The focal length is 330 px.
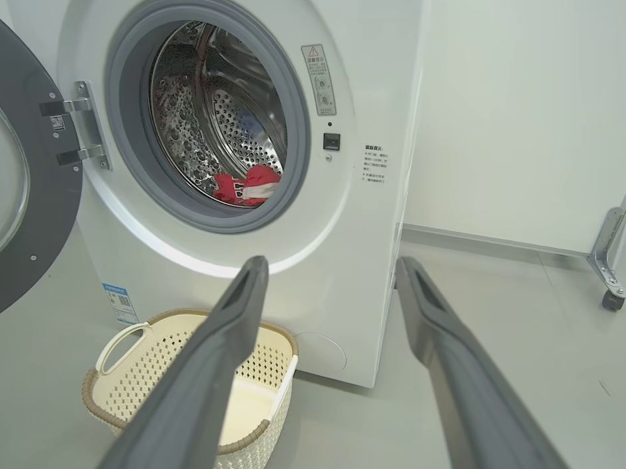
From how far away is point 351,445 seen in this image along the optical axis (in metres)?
0.51

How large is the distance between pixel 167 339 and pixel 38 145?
0.36 m

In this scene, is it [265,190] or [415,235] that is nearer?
[265,190]

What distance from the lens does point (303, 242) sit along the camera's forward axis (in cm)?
48.2

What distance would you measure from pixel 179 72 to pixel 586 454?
3.289ft

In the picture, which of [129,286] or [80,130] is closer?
[80,130]

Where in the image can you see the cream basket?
(113, 410)

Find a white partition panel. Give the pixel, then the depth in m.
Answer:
[546,116], 0.778 m

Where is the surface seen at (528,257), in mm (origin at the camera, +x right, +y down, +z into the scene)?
(682, 73, 1022)

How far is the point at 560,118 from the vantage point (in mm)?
769

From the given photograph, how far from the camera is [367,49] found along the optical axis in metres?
0.33

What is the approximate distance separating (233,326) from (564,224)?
42.90 inches

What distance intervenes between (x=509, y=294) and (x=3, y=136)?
1054 mm

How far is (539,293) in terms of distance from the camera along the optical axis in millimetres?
867

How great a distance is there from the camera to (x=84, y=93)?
0.47m

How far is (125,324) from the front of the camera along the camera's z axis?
28.81 inches

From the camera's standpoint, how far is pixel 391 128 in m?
0.36

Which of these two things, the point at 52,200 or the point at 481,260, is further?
the point at 481,260

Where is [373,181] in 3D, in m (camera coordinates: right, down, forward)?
(0.072, -0.064, 0.394)

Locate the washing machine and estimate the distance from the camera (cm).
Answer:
[359, 277], 46.6 cm
